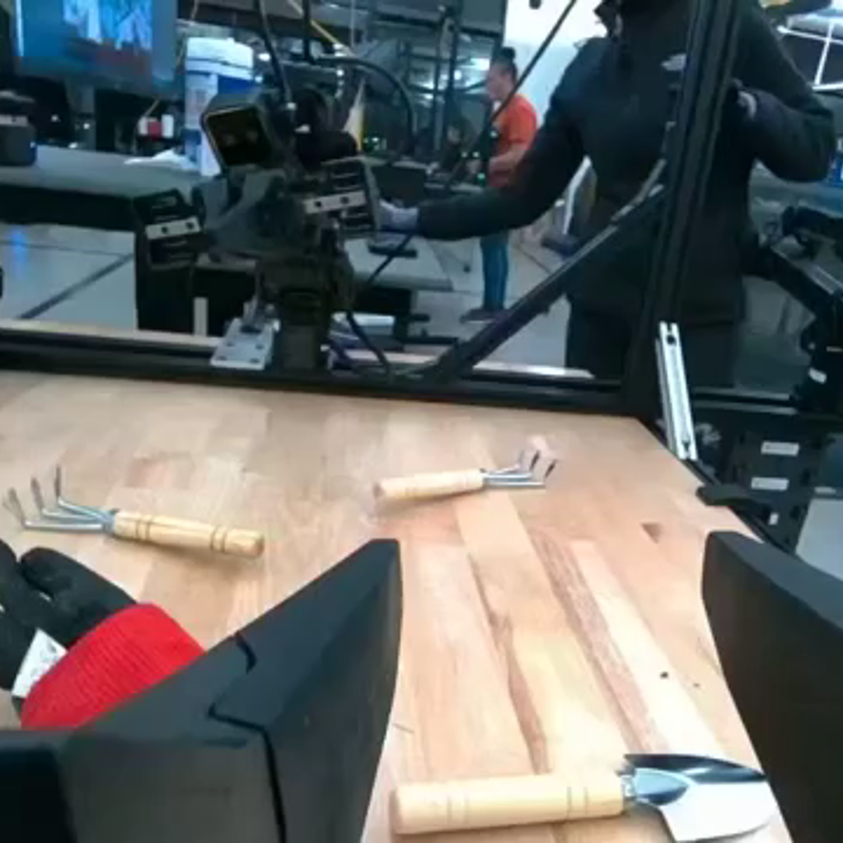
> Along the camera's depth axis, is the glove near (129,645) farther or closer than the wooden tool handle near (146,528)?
closer
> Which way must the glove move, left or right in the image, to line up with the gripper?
right
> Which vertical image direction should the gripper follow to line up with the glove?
down
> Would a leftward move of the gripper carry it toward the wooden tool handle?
Yes
